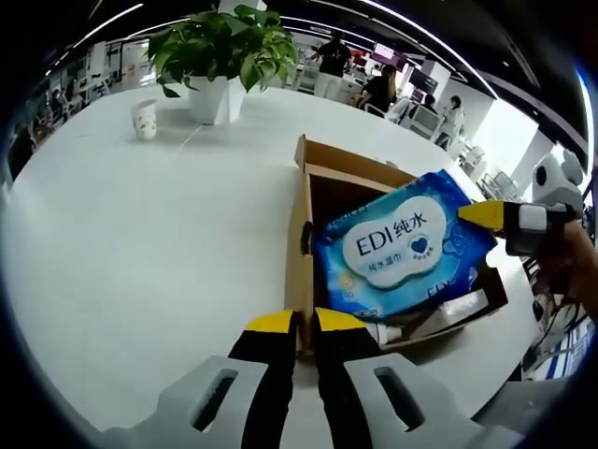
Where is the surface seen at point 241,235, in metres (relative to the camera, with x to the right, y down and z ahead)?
(-0.078, 0.015, 0.228)

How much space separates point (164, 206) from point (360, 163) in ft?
1.083

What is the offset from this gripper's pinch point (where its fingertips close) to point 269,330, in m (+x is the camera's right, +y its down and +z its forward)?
(-0.015, 0.001, -0.041)

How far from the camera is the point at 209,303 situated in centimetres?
16.5

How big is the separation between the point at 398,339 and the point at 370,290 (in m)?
0.071

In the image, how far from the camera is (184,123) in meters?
0.387

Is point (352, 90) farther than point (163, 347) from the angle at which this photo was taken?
Yes

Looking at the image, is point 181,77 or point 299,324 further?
point 181,77

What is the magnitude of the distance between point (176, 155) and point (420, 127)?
10.736 feet

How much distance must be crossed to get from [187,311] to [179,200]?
15.8cm

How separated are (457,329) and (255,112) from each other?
2.258 ft

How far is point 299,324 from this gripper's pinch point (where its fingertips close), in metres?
0.017

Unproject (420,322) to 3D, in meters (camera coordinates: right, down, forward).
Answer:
(0.125, 0.109, 0.169)

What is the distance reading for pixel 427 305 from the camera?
14.9 centimetres

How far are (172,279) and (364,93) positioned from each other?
2952mm

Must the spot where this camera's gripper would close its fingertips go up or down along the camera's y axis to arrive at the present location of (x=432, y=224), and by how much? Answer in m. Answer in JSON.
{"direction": "up", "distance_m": 0.050}

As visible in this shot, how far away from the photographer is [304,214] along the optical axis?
0.510 ft

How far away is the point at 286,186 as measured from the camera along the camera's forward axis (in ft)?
1.013

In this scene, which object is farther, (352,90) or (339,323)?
(352,90)

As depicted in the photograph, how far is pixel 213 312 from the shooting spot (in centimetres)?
16.0

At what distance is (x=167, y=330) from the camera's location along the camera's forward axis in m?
0.131

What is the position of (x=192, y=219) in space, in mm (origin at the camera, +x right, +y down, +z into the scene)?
(-147, -5, 223)

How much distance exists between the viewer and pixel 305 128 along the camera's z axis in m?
0.489

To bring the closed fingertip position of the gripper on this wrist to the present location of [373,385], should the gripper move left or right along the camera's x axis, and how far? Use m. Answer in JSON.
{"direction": "right", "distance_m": 0.025}

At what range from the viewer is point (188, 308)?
0.506ft

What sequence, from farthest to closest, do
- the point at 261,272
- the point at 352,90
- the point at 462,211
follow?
the point at 352,90 → the point at 261,272 → the point at 462,211

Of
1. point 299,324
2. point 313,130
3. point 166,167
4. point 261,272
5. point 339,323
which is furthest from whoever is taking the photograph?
point 313,130
